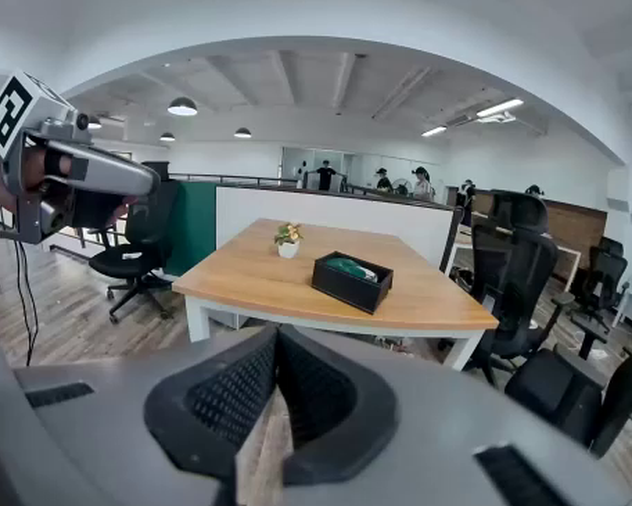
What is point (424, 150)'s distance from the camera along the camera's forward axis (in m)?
5.87

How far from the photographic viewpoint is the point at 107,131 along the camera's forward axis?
3478mm

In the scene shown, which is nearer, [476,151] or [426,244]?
[426,244]

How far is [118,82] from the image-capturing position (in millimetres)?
2670

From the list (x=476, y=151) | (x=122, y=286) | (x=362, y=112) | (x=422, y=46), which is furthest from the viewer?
(x=362, y=112)

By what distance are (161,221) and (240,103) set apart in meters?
5.61

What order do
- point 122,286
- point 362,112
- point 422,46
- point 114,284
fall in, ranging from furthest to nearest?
point 362,112 > point 114,284 > point 122,286 > point 422,46

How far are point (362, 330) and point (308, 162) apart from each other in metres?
6.23

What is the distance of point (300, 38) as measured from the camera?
3.616ft

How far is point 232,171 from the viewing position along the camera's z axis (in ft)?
19.55

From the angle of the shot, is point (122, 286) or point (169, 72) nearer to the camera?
point (122, 286)

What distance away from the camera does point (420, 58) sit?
1.22 m

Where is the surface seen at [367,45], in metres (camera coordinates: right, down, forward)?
(0.464, -1.551, 1.149)

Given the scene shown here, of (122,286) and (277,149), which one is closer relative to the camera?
(122,286)

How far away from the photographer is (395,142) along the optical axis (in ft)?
19.06

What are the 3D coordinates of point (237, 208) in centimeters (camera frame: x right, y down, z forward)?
(-59.0, -33.0, 149.0)

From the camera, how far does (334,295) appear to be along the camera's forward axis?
0.63 m

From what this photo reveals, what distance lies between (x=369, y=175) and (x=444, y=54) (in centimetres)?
521.4

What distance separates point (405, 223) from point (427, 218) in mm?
179

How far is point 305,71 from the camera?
375.2 cm

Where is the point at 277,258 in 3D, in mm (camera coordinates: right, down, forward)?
(-154, 24, 850)

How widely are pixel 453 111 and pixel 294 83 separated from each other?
4272 millimetres

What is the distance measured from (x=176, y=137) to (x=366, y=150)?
20.717ft
